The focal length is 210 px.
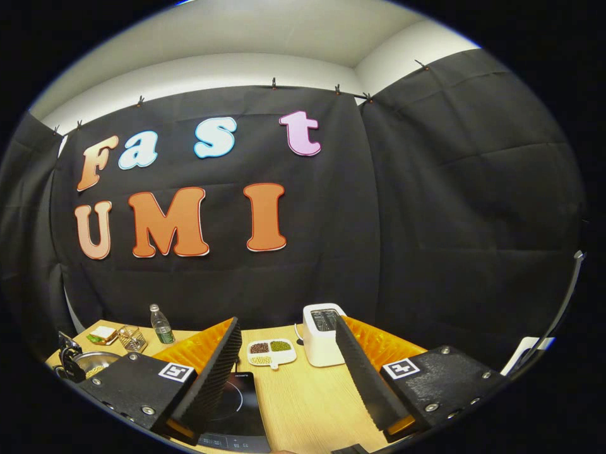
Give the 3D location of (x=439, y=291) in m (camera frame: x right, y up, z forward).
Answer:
(0.539, -0.275, 0.622)

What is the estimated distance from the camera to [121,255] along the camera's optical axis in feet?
1.967

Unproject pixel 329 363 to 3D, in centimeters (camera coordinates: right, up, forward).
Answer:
(8.4, -41.9, 42.9)

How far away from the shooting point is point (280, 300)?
77.0cm

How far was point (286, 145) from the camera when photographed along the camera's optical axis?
0.836 metres

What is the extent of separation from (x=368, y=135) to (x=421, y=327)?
1.108m

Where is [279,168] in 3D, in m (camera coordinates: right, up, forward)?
(-0.094, 0.283, 0.816)

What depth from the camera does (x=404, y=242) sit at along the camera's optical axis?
79.5 centimetres

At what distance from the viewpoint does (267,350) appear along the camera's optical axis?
1.710 feet

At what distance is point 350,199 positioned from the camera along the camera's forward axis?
2.927ft

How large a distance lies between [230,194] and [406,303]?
2.978 ft

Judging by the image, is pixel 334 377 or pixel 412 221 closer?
pixel 334 377

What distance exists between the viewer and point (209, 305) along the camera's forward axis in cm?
69.0

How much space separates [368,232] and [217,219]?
0.658m

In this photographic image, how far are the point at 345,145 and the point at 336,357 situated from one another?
999mm

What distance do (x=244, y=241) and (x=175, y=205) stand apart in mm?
330

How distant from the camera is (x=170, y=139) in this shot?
2.286 ft

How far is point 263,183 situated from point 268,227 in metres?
0.205

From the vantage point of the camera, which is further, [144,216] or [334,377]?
[144,216]

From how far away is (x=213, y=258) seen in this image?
28.09 inches
